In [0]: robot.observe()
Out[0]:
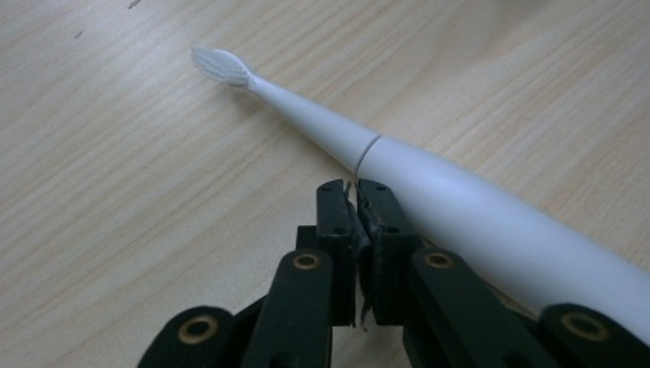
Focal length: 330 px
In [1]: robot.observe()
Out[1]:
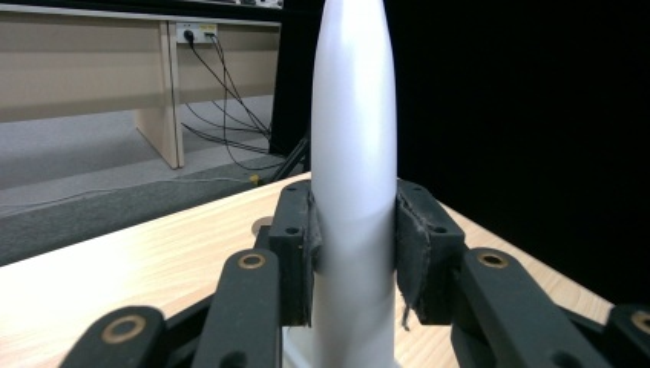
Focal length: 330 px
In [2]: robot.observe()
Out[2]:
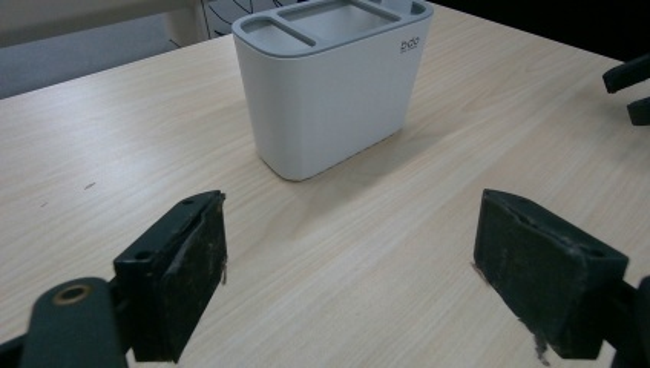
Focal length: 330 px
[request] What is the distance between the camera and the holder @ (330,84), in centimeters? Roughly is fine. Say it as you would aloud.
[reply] twenty-three centimetres
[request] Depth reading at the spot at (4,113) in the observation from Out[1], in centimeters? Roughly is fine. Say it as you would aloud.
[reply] one hundred ten centimetres
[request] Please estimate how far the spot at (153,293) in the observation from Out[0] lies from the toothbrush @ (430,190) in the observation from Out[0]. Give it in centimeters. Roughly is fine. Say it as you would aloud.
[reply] ten centimetres
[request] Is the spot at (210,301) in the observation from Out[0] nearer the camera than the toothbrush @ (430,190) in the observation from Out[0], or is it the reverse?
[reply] the toothbrush @ (430,190) in the observation from Out[0]
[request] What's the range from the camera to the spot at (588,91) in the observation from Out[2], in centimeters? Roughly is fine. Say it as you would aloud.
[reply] forty centimetres
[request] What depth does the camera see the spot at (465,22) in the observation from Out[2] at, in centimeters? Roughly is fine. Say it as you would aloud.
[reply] fifty-five centimetres
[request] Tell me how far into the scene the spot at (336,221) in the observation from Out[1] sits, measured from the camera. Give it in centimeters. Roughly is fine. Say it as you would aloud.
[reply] nine centimetres
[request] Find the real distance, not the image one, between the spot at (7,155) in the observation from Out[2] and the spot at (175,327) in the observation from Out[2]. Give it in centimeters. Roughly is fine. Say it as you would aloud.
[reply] thirty-four centimetres
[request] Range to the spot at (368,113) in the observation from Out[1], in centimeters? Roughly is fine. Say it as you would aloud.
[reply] nine centimetres
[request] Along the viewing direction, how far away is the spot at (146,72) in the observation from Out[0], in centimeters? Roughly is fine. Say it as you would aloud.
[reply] sixteen centimetres
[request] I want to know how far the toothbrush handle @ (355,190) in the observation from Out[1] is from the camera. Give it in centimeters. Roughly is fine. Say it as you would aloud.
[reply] nine centimetres
